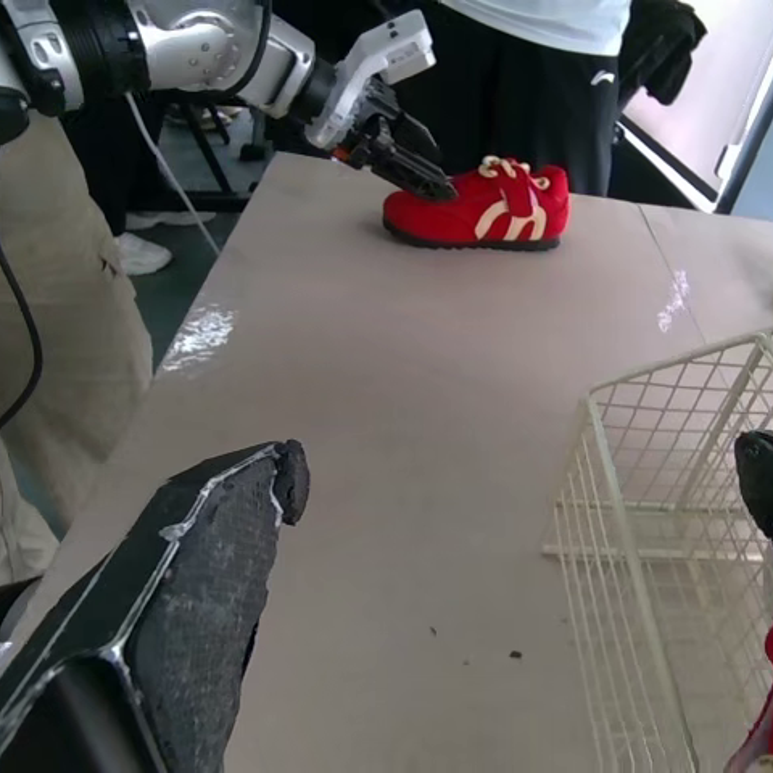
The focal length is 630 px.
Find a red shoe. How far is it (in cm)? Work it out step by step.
Pixel: (506, 208)
Edges: (387, 199), (567, 205)
Size in the image = sqrt((567 - 387)^2 + (205 - 199)^2) = 180 px
Real size ≈ 15.5 cm
Distance = focal length * real size / size in the image = 630 * 15.5 / 180 = 54.2 cm
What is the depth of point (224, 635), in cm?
7.6
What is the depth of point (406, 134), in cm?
46.1
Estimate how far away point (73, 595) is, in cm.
6.4
